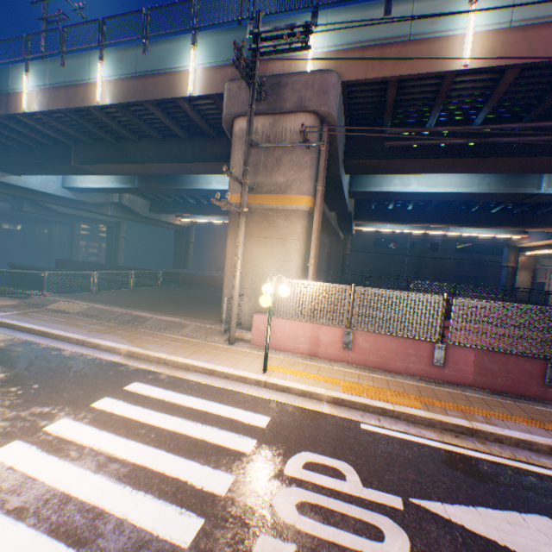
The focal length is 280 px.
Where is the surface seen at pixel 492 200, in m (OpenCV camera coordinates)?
(13.72, -4.79, 17.53)

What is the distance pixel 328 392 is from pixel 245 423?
1989mm

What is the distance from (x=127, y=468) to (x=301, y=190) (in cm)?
863

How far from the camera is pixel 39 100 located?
14.3 meters

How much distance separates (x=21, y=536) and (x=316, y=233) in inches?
364

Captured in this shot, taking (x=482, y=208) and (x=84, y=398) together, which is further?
(x=482, y=208)

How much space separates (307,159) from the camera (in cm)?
956

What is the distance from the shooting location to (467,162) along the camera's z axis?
12141 millimetres

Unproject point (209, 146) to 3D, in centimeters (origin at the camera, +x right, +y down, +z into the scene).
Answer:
(-370, -719, 1530)

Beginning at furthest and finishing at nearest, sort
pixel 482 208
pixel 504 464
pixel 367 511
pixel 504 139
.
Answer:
pixel 482 208
pixel 504 139
pixel 504 464
pixel 367 511

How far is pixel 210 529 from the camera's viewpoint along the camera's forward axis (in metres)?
3.00

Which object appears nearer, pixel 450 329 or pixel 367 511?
pixel 367 511

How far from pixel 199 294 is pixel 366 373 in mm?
12741

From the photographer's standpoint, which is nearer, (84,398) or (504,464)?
(504,464)

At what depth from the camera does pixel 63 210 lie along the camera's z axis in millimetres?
40562

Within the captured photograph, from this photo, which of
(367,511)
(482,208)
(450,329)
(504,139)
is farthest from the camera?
(482,208)

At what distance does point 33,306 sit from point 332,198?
16.0 m

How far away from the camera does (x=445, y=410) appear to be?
572cm

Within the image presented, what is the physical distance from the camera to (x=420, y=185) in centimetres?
1712

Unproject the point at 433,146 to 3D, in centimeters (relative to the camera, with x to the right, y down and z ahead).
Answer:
(689, -568, 1209)

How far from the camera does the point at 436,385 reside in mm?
6945

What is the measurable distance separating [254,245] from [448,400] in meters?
7.34

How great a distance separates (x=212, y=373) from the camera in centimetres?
677
